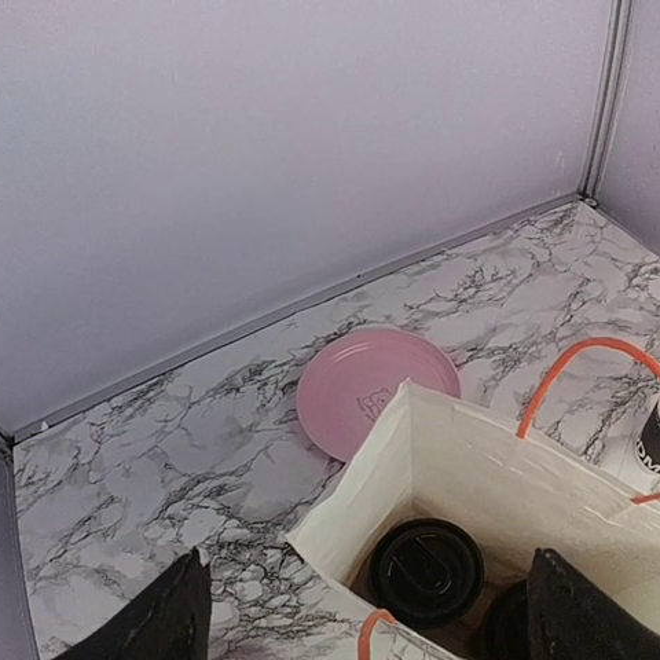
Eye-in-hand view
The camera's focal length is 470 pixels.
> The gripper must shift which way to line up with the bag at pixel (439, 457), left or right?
right
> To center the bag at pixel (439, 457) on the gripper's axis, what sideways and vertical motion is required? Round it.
right: 5cm, down: 11cm
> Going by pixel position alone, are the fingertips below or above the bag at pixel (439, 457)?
below
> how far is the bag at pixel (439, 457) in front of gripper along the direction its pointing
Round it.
around 18cm
